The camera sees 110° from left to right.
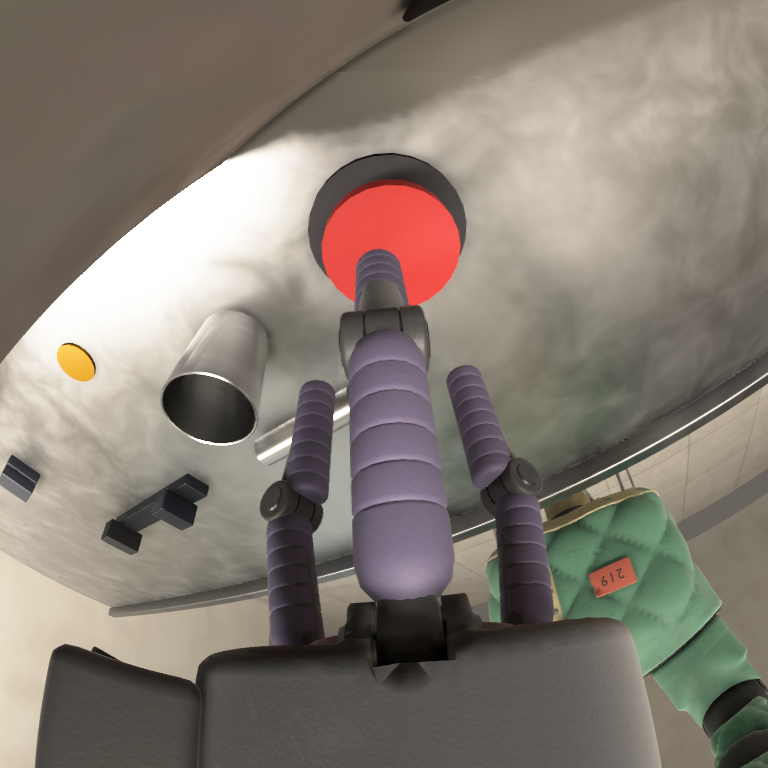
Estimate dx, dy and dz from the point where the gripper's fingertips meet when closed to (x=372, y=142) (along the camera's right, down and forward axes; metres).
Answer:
(-0.008, -0.123, 0.051)

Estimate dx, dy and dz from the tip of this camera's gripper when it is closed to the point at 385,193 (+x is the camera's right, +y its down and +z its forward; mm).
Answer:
(-1, -84, 38)

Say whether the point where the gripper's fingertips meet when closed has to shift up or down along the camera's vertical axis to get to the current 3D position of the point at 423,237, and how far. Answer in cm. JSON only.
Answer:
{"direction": "up", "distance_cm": 6.8}

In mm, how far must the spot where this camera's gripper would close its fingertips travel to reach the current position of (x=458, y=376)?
28

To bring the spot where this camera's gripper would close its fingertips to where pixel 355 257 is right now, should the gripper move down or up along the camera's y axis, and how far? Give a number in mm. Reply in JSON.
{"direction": "up", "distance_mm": 59}

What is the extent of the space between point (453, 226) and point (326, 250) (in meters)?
0.064

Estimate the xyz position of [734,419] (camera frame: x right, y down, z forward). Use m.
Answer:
(2.223, 0.225, 1.835)

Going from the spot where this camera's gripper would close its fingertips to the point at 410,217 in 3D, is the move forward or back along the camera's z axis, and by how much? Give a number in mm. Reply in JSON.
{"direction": "forward", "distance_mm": 47}

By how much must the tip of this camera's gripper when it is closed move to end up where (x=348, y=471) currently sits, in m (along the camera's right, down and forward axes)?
(-0.036, 0.088, 0.241)

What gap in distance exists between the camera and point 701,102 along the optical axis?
0.151m

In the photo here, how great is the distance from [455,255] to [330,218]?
0.215 ft

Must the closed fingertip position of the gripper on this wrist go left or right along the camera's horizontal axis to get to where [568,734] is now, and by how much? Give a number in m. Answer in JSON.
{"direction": "right", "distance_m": 0.018}

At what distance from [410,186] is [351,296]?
6.6 centimetres

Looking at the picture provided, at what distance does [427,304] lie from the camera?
255 millimetres

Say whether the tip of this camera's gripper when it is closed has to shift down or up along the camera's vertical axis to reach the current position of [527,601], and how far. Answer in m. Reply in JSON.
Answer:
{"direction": "down", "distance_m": 0.057}

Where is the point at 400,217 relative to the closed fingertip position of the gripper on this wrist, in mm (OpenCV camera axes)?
(6, -75, 47)

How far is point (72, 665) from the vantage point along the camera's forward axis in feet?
0.099

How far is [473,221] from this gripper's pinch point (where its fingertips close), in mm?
134

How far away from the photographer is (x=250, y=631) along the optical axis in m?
2.848

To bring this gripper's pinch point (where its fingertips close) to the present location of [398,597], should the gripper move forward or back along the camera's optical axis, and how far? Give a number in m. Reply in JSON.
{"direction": "back", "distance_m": 0.088}
